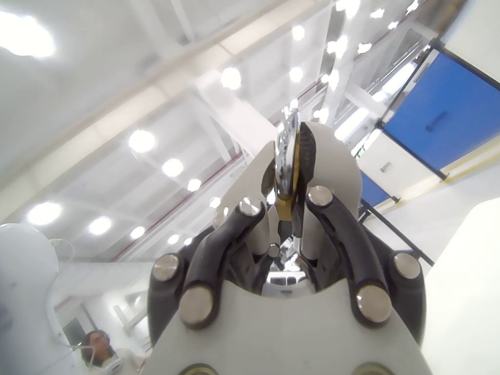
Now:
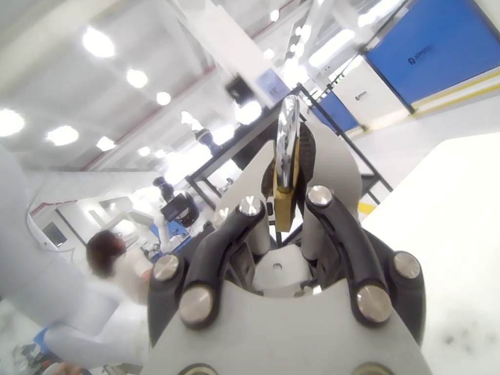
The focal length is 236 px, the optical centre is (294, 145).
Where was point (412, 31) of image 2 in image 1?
[423, 102]
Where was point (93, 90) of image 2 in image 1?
[132, 181]
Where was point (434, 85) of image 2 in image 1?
[459, 148]
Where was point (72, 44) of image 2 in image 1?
[118, 142]
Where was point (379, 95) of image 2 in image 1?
[404, 165]
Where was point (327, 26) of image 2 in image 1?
[343, 107]
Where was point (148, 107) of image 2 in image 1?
[180, 195]
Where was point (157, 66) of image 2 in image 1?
[191, 156]
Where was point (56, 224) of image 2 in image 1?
[79, 320]
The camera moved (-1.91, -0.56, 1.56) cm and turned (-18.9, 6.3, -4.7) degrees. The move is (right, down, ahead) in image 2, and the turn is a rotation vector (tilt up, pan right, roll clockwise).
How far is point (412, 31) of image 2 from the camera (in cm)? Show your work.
Same point in image 1: (423, 102)
Lens distortion: small
Without the rotation = (423, 102) rotated by (18.9, -6.3, 4.7) degrees = (410, 29)
Disparity in x = 410 − 412 = -2 px, too small to triangulate
Depth by eye ≈ 250.3 cm
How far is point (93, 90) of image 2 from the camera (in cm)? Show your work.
Same point in image 1: (132, 181)
Lens distortion: too large to triangulate
Depth by eye ≈ 404.5 cm
